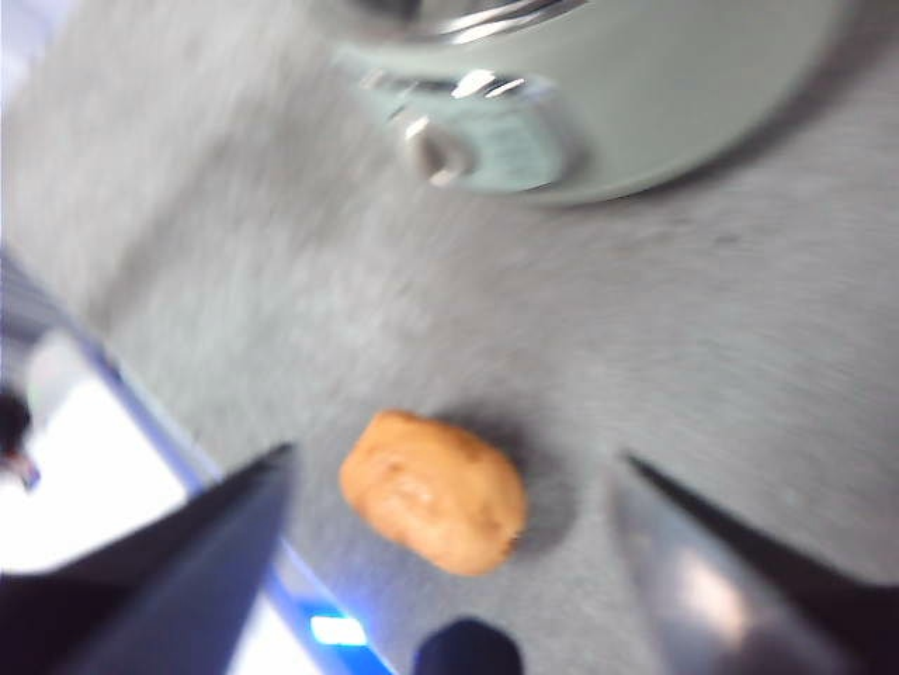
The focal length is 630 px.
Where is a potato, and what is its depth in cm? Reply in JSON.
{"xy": [434, 491], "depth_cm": 26.8}
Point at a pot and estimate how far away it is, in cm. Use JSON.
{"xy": [620, 100], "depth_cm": 24.4}
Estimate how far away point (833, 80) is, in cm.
29.6
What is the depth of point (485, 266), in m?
0.351
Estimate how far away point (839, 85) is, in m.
0.294
